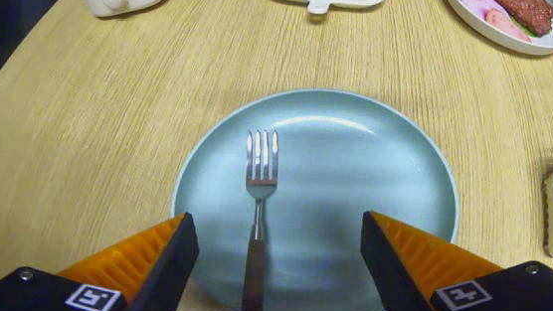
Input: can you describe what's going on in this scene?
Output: a gripper with black and orange fingers is over a light blue plate with a dark-handled fork on it. the plate sits on a light wooden surface, and a bowl or dish with what looks like food is partly visible in the top right corner.
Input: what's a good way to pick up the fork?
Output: close the gripper gently across its narrow handle and lift it straight up.
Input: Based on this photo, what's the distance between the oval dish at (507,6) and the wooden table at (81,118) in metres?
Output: 0.530 m or so.
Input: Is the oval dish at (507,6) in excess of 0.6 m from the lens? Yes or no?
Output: no
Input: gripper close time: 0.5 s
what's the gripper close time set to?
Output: the gripper close time is 0.5 s.
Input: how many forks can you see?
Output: there is one fork.
